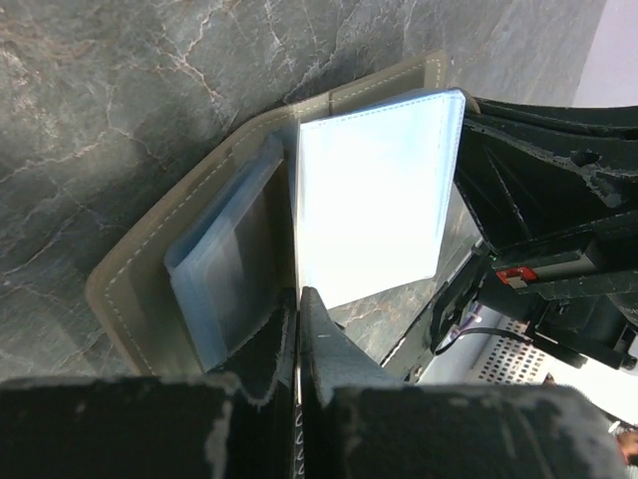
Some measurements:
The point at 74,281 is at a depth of 4 in.
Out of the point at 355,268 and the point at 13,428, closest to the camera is the point at 13,428.
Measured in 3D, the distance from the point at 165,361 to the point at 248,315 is 1 in.
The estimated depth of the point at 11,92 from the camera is 3 in.
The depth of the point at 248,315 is 5 in.
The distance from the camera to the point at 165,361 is 5 in.
